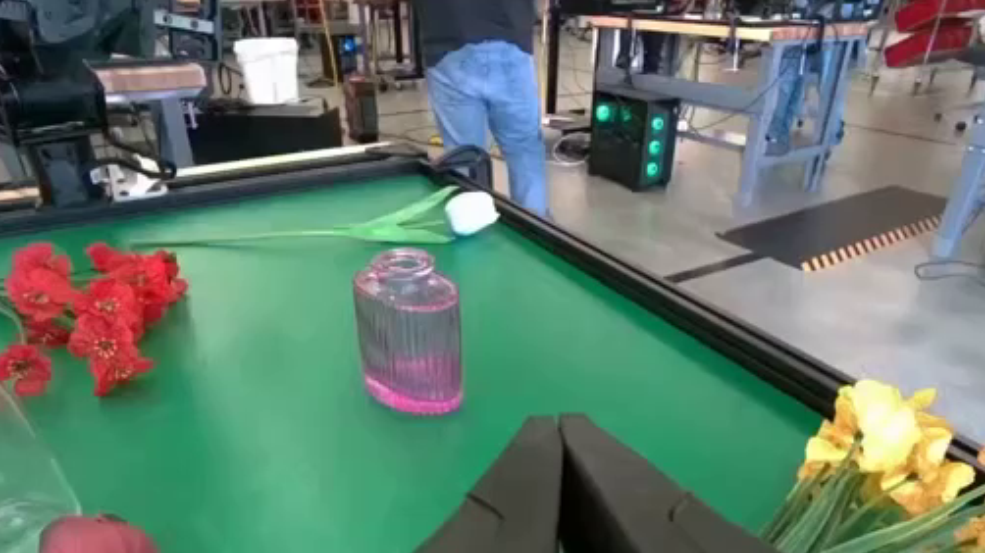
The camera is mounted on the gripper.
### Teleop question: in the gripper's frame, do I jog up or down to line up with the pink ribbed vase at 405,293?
down

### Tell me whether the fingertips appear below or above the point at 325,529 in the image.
above

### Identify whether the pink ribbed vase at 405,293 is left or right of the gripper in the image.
left

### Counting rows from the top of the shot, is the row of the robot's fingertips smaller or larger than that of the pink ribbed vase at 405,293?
larger

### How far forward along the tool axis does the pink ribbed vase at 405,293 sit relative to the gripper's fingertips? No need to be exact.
23 centimeters

